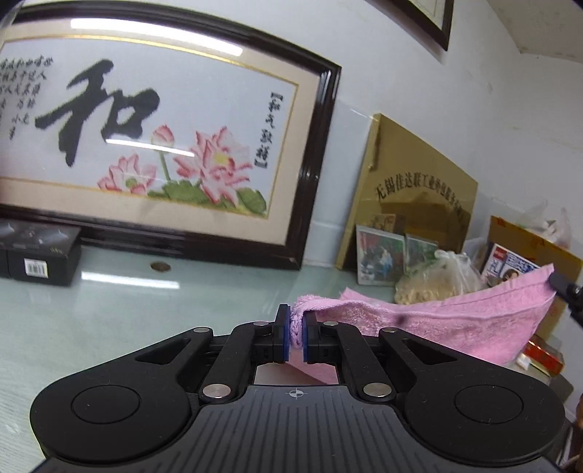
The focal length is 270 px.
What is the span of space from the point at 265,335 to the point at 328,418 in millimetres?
56

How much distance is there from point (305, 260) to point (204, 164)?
0.33 m

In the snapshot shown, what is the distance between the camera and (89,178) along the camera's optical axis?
34.9cm

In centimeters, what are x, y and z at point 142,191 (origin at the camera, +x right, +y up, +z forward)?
(-26.4, 9.3, 40.2)

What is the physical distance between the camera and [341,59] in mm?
518

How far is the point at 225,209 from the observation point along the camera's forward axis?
0.48 meters

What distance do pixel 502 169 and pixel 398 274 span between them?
0.89 meters

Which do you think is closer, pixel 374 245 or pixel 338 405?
pixel 338 405

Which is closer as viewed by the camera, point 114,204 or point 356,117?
point 114,204

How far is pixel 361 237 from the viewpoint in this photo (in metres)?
0.64

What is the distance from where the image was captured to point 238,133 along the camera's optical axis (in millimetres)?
461

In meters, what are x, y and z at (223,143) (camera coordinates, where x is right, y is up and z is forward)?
(-0.133, 0.186, 0.453)

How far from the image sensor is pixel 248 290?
0.44 metres

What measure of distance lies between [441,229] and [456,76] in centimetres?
55.4

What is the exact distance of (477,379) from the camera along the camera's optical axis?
2.19 inches

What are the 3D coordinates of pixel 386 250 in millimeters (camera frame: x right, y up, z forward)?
(228, -11, 677)

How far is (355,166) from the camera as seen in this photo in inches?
25.18

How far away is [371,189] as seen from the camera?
63.9 cm

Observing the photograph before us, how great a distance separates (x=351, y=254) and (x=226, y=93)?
460 millimetres

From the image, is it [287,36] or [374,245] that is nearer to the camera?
[287,36]

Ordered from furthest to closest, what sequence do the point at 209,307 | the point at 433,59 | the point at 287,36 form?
1. the point at 433,59
2. the point at 287,36
3. the point at 209,307

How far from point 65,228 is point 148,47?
0.35m

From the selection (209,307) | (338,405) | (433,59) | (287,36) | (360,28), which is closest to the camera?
(338,405)
